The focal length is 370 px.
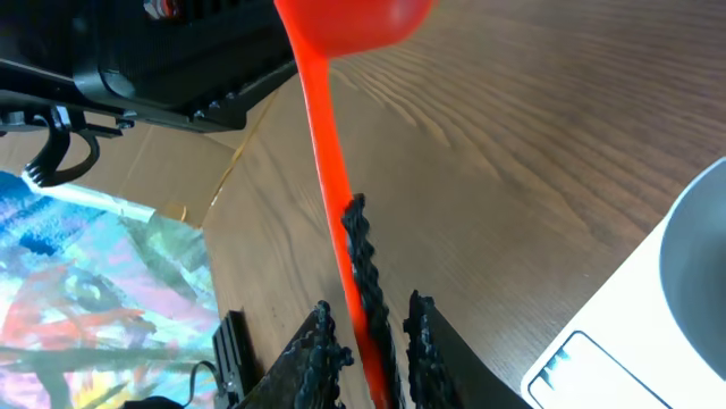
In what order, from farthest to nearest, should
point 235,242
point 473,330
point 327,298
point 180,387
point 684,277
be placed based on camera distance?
1. point 180,387
2. point 235,242
3. point 327,298
4. point 473,330
5. point 684,277

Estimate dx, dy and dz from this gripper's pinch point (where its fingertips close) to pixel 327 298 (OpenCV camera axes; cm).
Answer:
(-3.8, 7.9, 34.6)

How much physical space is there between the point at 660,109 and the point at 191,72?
0.971 ft

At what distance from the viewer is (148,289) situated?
0.91 meters

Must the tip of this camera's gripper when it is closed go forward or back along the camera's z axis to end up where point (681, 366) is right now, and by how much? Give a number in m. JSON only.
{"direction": "forward", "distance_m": 0.090}

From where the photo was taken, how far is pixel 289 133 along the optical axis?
67.3 centimetres

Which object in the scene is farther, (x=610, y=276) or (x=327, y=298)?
(x=327, y=298)

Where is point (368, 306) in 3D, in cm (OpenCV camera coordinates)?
(0.2, 2.4, 8.7)

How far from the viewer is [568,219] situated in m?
0.27

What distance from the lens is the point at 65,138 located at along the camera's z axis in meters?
0.13

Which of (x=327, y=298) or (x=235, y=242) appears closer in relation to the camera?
(x=327, y=298)

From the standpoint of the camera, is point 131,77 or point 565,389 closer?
point 131,77

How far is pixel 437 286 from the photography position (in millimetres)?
333

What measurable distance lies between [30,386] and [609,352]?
123.2cm

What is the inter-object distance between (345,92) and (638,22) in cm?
37.9

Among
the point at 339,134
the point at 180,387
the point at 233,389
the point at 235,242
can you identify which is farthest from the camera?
the point at 180,387

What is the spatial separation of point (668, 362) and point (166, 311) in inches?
41.09

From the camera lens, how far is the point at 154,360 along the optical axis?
102.5cm

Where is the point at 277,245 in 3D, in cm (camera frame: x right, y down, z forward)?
(-12.7, 6.7, 57.0)

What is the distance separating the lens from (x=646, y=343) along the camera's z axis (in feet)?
0.65

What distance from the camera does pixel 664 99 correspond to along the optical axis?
25.1 centimetres

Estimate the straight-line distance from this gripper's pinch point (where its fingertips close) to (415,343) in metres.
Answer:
0.02

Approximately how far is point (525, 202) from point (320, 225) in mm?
279

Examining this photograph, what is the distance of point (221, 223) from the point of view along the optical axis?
77.2cm

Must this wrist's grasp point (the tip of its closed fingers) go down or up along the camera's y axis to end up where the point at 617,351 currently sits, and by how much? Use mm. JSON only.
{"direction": "down", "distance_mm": 49}

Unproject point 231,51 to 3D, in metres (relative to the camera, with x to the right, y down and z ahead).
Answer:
(-0.033, -0.039, 0.095)

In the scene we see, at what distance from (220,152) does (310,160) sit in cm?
32.7
